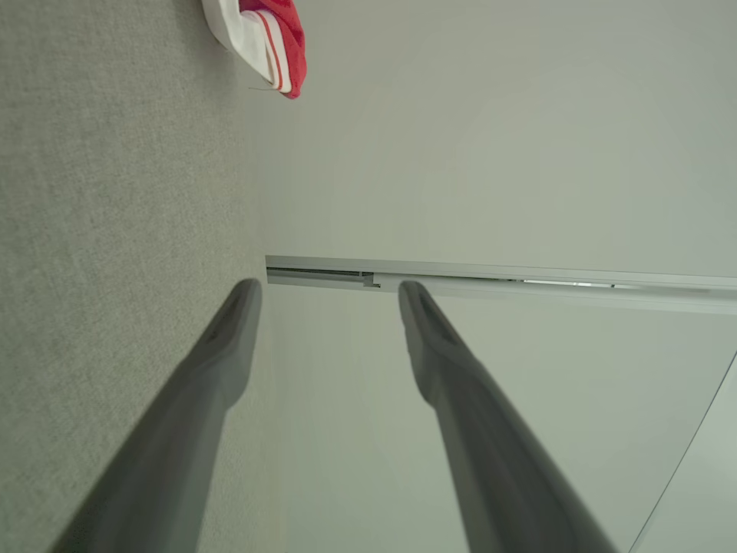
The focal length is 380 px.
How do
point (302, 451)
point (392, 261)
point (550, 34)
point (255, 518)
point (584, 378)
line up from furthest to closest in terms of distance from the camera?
point (302, 451)
point (584, 378)
point (392, 261)
point (550, 34)
point (255, 518)

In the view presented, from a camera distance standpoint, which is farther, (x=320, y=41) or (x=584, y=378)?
(x=584, y=378)

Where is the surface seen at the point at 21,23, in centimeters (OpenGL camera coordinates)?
(-12.1, 8.8, -11.5)

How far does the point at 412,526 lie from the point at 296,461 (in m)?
0.43

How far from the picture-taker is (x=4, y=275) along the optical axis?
116 millimetres

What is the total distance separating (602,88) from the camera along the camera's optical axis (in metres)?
0.61

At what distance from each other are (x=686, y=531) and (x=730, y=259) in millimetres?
881

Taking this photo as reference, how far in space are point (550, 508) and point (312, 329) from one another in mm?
816

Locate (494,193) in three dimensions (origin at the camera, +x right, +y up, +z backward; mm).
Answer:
(228, 150, -696)

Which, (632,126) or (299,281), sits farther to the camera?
(299,281)

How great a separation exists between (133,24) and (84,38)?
0.124 feet

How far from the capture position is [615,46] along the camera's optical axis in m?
0.58

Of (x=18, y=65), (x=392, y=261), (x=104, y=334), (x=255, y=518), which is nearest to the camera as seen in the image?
(x=18, y=65)

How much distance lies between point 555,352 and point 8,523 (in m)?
0.91

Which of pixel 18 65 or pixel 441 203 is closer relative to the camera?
pixel 18 65

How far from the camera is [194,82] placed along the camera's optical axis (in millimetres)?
233

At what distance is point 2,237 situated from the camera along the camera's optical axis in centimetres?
11.5

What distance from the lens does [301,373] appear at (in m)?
0.91

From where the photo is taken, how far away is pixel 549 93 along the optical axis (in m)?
0.62

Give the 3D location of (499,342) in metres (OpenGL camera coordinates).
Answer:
(0.284, -0.143, -0.846)

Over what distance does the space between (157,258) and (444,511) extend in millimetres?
1198

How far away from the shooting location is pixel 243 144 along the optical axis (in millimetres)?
332

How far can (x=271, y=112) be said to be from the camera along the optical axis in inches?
25.17
